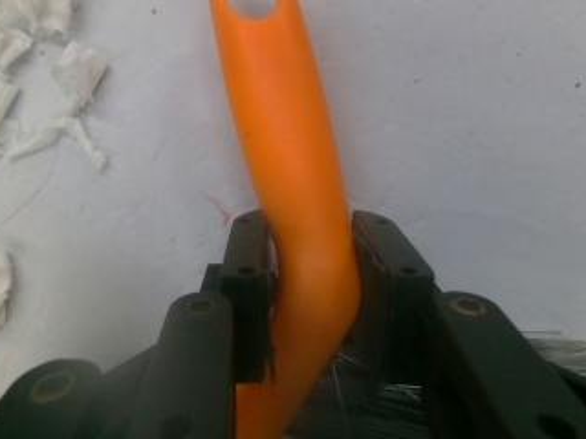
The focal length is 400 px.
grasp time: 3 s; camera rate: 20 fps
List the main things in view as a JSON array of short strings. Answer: ["orange curved plastic object", "black gripper fingers", "crumpled white scraps", "pale surface"]
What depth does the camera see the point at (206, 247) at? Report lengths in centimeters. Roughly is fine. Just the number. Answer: 12
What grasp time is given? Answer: The grasp time given is 3 s.
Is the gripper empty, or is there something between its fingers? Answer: There is an object between the gripper's fingers.
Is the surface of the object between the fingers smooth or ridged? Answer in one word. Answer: Smooth
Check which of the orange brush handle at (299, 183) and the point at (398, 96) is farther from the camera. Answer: point at (398, 96)
